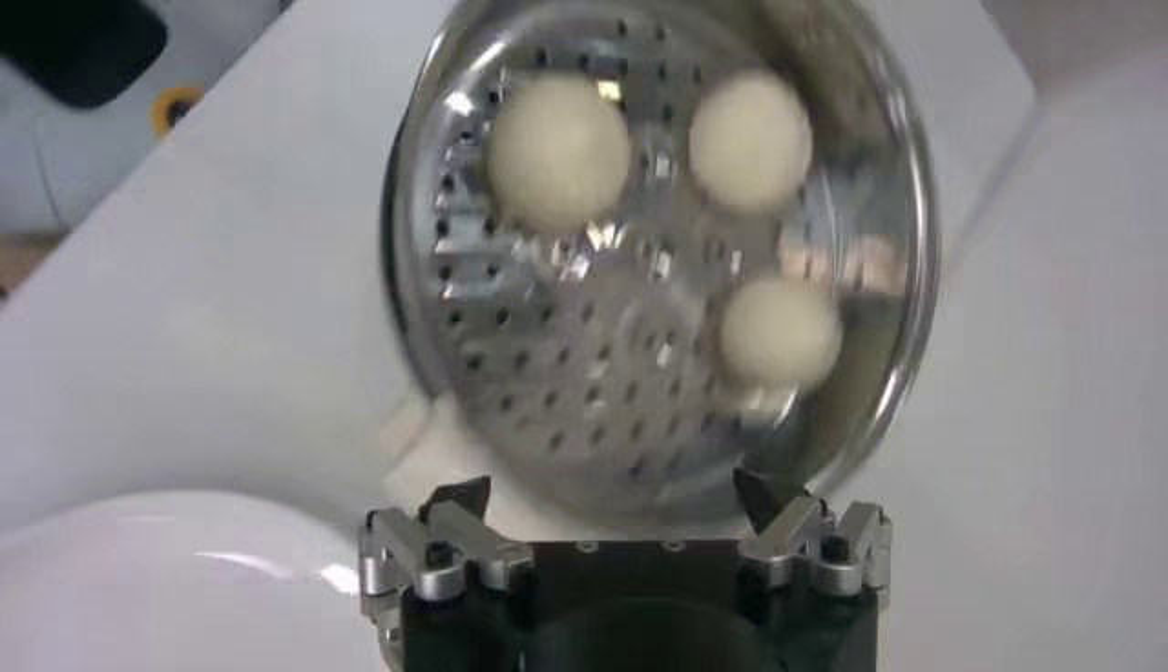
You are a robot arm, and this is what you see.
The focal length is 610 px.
In reality, the small cream-white round bun @ [557, 145] is 2.9 inches wide.
The depth of the small cream-white round bun @ [557, 145] is 11.2 inches.
